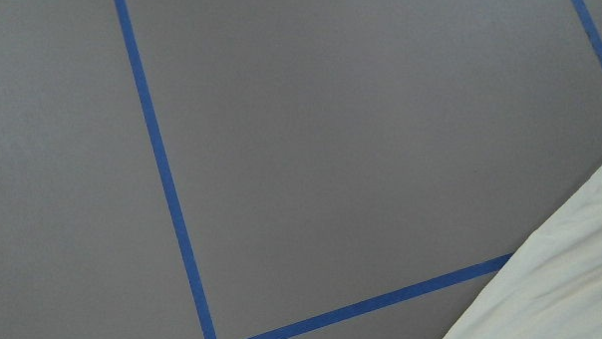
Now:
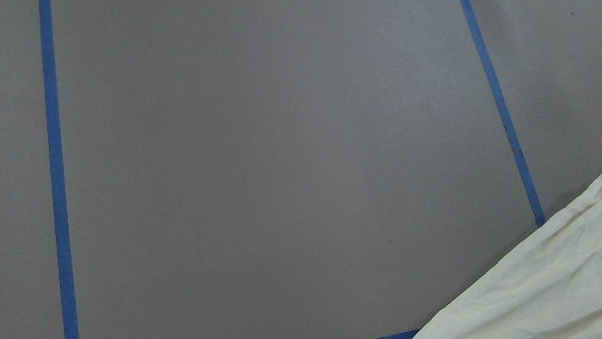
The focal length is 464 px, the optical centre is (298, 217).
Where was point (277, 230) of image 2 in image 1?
[362, 177]
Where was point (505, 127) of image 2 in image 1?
[588, 32]
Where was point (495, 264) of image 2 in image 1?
[588, 179]
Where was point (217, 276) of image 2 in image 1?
[313, 227]
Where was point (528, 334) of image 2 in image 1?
out of view
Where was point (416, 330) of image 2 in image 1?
[510, 254]
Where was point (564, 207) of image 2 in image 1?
out of view
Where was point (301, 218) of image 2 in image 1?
[384, 162]
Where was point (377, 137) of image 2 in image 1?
[449, 68]
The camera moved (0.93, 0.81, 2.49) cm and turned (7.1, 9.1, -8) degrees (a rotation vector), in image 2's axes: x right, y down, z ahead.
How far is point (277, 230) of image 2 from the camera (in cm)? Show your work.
Same point in image 1: (362, 177)
Lens distortion: small
Without the rotation = (362, 177) rotated by (-7.1, -9.1, 8) degrees = (289, 239)
Shift in x = 289 - 277 = 12 px
Pixels from centre = 289 - 298 = -9 px
Depth = (focal length × move right - pixels from centre × move ahead) / shift = (464 × 0.93 - (-9) × 2.49) / 12 = (431.52 - (-22.41)) / 12 = 453.93 / 12 = 37.8 cm
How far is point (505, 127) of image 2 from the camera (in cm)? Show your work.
Same point in image 1: (588, 32)
Lens distortion: small
Without the rotation = (588, 32) rotated by (-7.1, -9.1, 8) degrees = (503, 140)
Shift in y = 140 - 127 = 13 px
Pixels from centre = 140 - 217 = -77 px
Depth = (focal length × move down - pixels from centre × move ahead) / shift = (464 × 0.81 - (-77) × 2.49) / 13 = (375.84 - (-191.73)) / 13 = 567.57 / 13 = 43.7 cm
